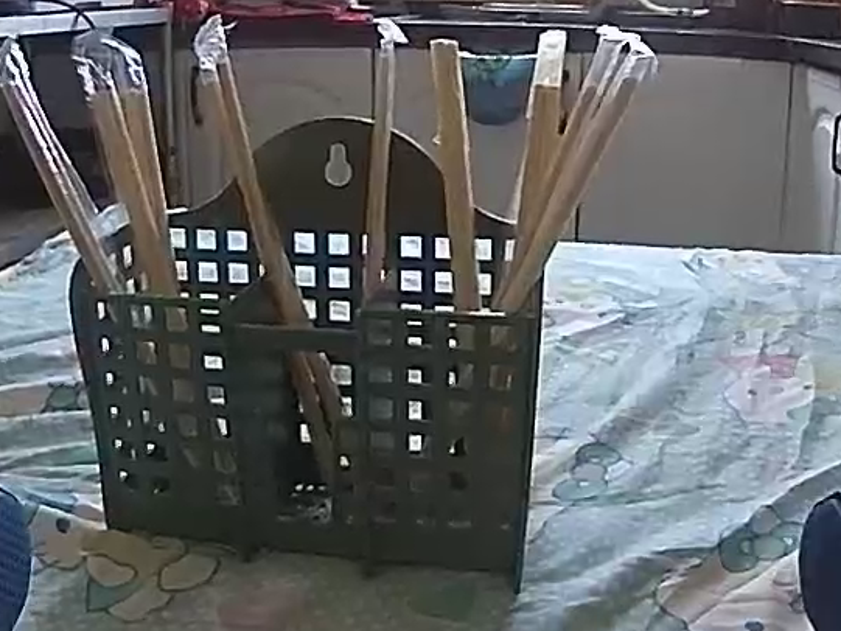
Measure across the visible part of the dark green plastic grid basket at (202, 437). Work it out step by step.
Physical size ≈ 17.4 cm
Opposite edges: (279, 547), (336, 120)
Apparent size = √((336 - 279)² + (547 - 120)²) = 431 px
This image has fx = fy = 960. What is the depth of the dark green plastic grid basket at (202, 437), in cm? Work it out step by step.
Depth = focal length × physical size / apparent size = 960 × 17.4 / 431 = 38.8 cm
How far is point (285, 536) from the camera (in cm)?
35.9
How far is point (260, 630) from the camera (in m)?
0.306
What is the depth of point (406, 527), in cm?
35.0
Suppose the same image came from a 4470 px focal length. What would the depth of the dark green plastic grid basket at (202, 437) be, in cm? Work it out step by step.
Depth = focal length × physical size / apparent size = 4470 × 17.4 / 431 = 180.5 cm
